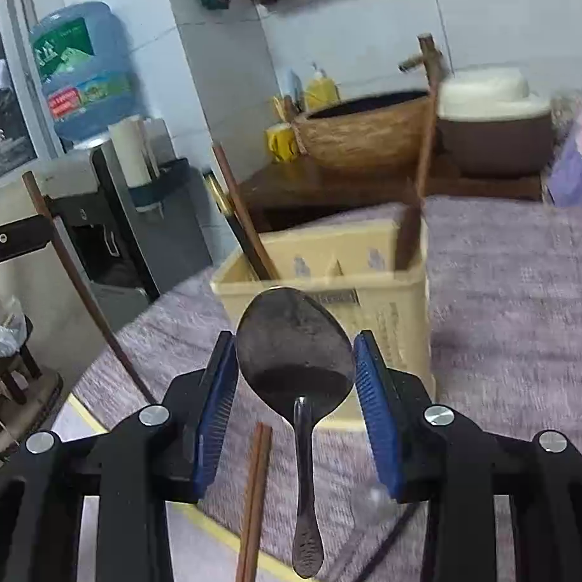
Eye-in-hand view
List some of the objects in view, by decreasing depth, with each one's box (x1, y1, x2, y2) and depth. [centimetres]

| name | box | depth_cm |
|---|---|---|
| yellow mug | [266, 123, 300, 162] | 118.2 |
| blue water bottle | [30, 2, 142, 145] | 83.2 |
| woven brown basket | [293, 90, 429, 173] | 78.7 |
| yellow box | [211, 220, 437, 430] | 29.7 |

